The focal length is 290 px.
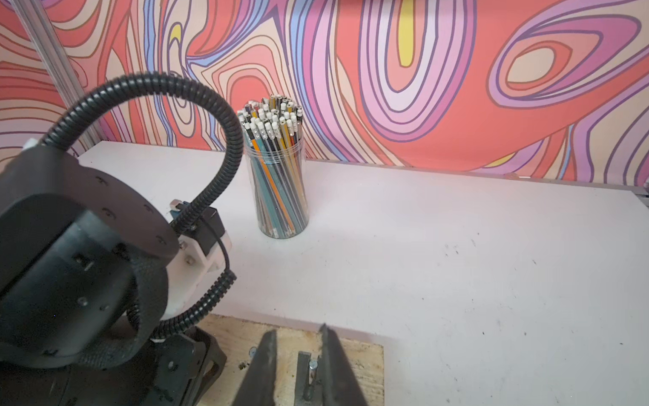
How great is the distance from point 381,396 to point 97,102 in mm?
289

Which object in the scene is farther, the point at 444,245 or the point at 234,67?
the point at 234,67

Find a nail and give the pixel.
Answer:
(313,365)

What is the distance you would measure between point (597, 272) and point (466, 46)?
0.354 metres

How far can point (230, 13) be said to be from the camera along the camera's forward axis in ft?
1.613

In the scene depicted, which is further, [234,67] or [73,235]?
[234,67]

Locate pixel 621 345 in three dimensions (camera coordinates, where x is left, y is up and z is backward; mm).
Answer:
(-315, -140, -342)

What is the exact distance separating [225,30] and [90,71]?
0.361 metres

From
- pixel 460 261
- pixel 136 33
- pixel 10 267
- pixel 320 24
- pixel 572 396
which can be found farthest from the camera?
pixel 136 33

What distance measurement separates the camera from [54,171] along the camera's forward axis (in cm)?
10.4

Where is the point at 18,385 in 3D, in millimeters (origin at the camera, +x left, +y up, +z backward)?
(137, -77, -123)

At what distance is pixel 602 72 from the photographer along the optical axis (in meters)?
0.471

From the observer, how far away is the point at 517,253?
0.431m

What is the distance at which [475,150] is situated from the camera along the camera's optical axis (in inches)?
22.83

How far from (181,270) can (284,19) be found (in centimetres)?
44.8

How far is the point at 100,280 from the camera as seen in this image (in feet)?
0.372

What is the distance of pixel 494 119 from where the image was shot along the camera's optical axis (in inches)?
21.25

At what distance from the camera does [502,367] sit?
1.061 ft
